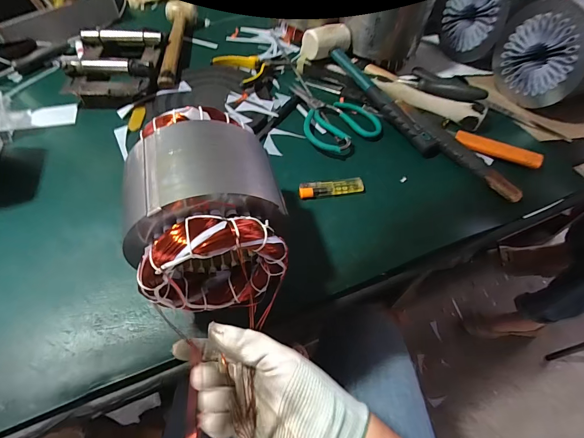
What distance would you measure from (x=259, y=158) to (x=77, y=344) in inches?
10.46

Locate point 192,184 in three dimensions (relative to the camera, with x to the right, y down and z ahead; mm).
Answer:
(-85, -30, 284)

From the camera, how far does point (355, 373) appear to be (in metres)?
0.520

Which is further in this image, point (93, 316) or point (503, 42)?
point (503, 42)

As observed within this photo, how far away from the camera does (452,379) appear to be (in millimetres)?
1032

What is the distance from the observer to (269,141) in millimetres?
511

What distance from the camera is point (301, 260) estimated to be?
0.404m

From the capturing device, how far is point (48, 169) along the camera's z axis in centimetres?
47.1

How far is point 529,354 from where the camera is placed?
110.4cm

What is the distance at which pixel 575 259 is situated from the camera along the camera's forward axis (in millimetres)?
934

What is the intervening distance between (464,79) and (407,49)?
13.6 centimetres

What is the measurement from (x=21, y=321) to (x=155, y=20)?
673 millimetres

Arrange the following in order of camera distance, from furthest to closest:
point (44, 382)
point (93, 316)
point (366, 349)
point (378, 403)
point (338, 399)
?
point (366, 349)
point (378, 403)
point (93, 316)
point (44, 382)
point (338, 399)

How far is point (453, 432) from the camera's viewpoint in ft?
3.195

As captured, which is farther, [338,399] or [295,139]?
[295,139]

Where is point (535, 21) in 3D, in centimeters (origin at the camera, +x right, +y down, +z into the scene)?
(38.1, -30.9, 51.7)

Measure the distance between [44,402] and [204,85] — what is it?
477mm

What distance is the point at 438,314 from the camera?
1.122 m

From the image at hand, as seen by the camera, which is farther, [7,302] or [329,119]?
[329,119]

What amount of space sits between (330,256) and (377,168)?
162mm

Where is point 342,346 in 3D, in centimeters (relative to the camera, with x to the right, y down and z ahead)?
(8.5, 21.6, 56.0)

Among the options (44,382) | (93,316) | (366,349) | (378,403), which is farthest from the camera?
(366,349)

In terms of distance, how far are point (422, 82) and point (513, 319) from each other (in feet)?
3.079
